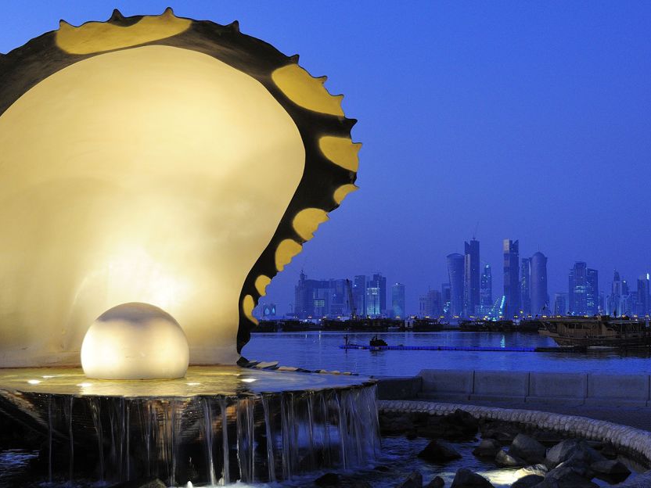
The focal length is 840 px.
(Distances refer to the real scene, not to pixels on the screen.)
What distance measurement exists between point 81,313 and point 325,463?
476cm

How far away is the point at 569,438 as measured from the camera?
37.3 feet

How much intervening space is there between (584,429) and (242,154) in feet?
20.3

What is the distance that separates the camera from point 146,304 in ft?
34.6

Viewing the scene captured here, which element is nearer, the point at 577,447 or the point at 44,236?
the point at 577,447

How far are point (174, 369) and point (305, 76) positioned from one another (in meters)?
4.16

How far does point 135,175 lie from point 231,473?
527 centimetres

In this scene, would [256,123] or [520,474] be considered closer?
[520,474]

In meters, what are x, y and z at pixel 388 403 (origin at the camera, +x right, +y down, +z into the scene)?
(1.07, 2.72, 14.23)

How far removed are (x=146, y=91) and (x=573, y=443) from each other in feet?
23.9

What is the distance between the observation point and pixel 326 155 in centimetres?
1205

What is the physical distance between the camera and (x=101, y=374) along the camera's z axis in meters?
10.1

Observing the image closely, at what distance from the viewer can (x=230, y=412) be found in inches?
331

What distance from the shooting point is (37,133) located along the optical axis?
37.7 ft

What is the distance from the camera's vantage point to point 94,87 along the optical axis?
11.5 meters

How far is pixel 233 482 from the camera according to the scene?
8.85m

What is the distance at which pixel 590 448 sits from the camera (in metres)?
9.69

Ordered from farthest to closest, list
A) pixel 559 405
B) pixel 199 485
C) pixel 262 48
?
1. pixel 559 405
2. pixel 262 48
3. pixel 199 485

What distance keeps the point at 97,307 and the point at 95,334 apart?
2.43 m

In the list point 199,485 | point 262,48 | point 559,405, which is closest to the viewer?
point 199,485

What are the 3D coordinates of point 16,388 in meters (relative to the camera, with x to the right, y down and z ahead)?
(-3.26, 1.52, 8.83)

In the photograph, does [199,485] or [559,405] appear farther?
[559,405]

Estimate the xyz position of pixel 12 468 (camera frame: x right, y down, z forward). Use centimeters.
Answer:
(-366, 262, 977)
